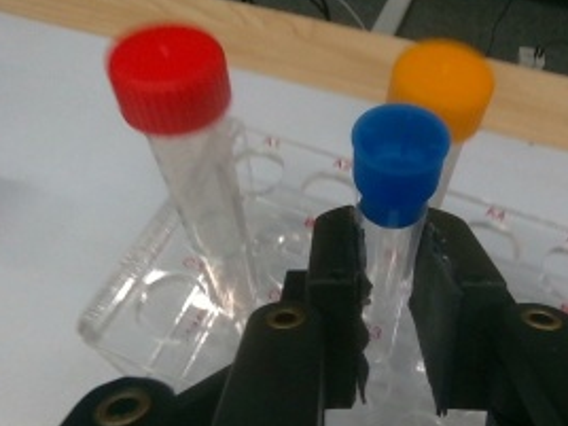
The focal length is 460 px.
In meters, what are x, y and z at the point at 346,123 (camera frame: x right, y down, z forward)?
(0.035, -0.049, 0.255)

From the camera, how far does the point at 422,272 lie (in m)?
0.088

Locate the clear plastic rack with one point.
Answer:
(210, 308)

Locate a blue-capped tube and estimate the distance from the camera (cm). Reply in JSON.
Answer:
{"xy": [399, 164], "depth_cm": 6.0}

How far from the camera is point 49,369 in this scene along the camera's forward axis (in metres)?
0.182

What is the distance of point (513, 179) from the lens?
0.747 ft

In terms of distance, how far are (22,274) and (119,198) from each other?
0.051m

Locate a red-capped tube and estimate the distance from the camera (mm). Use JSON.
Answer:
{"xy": [170, 81], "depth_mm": 81}

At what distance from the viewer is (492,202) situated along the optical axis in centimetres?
21.9

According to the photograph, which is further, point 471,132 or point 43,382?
point 43,382

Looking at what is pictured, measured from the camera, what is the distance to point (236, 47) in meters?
0.329

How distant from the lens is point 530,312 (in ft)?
0.221

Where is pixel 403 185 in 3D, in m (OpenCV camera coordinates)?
(0.016, -0.004, 0.061)

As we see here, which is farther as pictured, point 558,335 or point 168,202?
point 168,202

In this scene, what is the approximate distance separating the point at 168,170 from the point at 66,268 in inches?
5.17

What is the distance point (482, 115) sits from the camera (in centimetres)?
8.9

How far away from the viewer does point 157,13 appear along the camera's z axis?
355 mm

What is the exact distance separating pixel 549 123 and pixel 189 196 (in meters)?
0.260

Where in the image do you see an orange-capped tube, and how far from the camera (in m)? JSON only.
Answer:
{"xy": [441, 81], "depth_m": 0.087}

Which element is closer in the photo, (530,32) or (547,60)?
(547,60)

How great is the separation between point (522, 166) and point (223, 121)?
0.648 ft
